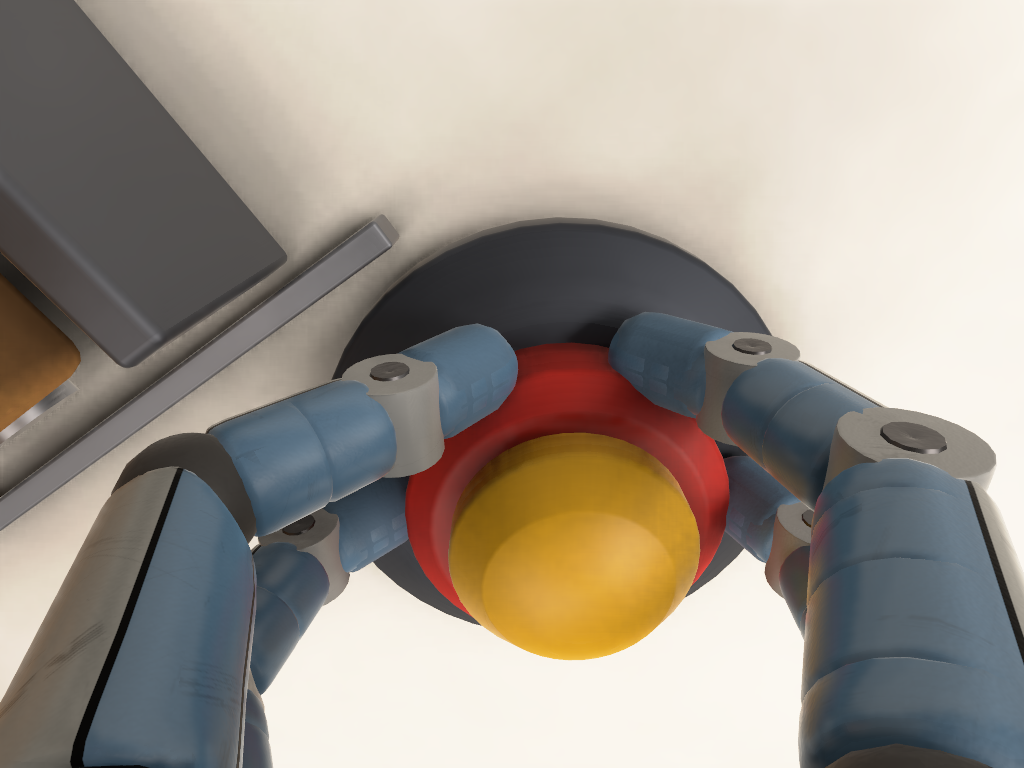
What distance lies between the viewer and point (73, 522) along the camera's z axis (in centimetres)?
17.6

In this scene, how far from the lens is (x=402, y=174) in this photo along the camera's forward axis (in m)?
0.137

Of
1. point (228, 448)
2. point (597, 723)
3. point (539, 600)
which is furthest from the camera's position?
point (597, 723)

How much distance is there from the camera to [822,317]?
0.503 ft

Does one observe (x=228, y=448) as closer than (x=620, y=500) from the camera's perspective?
Yes

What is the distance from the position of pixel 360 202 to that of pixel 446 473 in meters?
0.067

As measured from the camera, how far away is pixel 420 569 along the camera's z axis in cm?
16.1

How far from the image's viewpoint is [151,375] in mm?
157

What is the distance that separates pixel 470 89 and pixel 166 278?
7.5 centimetres

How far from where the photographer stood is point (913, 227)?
144 millimetres

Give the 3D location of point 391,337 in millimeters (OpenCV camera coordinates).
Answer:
(-28, -11, 137)

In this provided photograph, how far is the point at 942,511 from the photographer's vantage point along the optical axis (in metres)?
0.062

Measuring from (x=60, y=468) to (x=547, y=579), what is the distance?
134mm

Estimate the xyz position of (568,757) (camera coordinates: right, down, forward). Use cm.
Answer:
(2.1, 14.2, 22.4)

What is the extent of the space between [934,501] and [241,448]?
0.277 ft

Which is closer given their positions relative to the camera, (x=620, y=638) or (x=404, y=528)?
(x=620, y=638)

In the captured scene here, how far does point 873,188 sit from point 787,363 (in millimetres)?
72

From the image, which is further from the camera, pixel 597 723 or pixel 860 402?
pixel 597 723

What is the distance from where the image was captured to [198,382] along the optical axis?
14.5 cm

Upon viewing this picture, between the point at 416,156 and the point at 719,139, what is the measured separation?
69 mm

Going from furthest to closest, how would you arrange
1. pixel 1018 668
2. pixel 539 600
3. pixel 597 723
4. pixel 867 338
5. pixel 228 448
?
1. pixel 597 723
2. pixel 867 338
3. pixel 539 600
4. pixel 228 448
5. pixel 1018 668

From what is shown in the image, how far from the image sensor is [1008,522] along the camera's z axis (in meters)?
0.181

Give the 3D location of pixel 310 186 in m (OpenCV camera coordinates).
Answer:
(-0.047, -0.046, 0.138)
